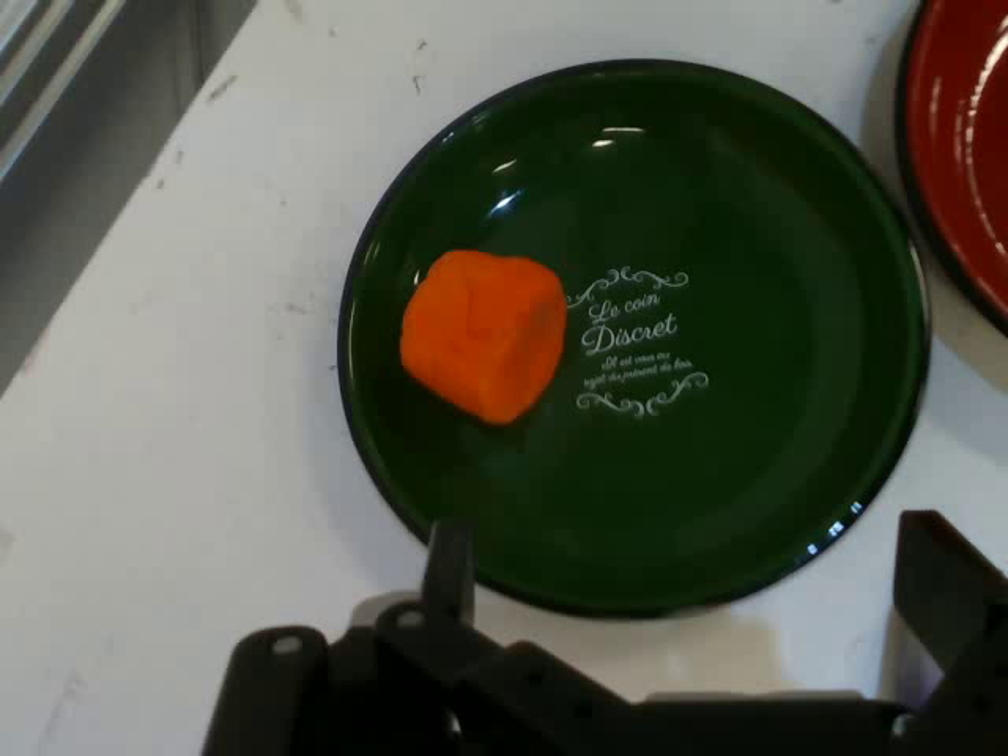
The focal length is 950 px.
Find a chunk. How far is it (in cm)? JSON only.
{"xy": [484, 334], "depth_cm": 34.3}
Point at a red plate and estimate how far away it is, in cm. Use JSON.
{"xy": [961, 158], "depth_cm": 36.9}
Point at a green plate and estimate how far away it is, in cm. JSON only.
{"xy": [741, 474], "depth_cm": 36.2}
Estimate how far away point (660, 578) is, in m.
0.346
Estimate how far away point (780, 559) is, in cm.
33.3
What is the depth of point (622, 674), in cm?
35.4
